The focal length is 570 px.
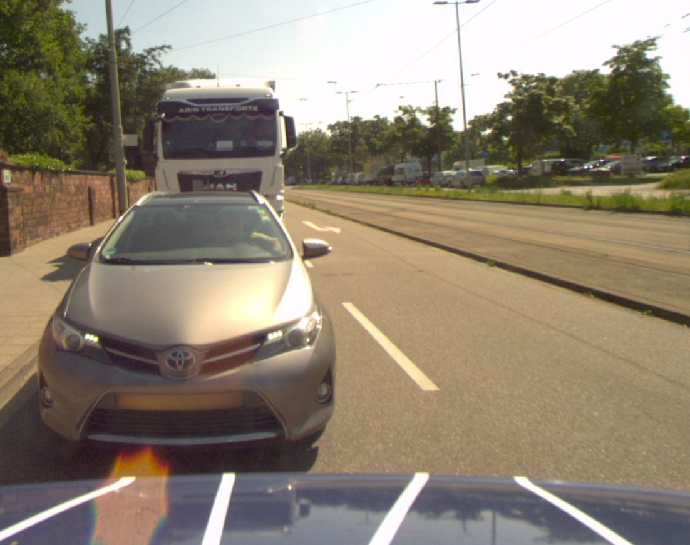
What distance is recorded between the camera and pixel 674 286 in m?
8.51

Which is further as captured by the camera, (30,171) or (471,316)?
(30,171)

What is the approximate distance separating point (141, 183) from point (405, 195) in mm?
17000

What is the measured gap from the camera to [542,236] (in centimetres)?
1449

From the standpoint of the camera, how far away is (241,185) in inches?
405

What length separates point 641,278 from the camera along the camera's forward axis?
9156 mm

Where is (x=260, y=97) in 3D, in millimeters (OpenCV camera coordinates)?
(-1674, -3337, 10483)

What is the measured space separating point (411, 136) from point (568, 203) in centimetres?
4723

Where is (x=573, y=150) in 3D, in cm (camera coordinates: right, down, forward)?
(2940, -1695, 8299)

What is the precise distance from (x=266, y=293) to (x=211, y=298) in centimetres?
36

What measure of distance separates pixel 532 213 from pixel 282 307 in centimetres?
1825

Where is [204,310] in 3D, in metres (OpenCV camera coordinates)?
(-0.84, 0.22, 3.30)

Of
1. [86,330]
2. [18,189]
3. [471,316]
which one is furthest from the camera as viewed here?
[18,189]

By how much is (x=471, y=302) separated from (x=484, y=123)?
43.6m

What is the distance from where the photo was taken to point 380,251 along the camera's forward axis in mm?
13166

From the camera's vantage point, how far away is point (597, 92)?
44.0m

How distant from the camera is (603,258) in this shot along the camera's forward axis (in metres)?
11.0

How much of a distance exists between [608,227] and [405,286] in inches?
337

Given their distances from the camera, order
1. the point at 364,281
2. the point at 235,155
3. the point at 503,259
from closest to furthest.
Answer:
the point at 364,281, the point at 235,155, the point at 503,259

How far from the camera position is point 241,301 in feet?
12.0

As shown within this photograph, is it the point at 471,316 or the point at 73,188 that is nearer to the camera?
the point at 471,316

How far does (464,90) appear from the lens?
3006 centimetres
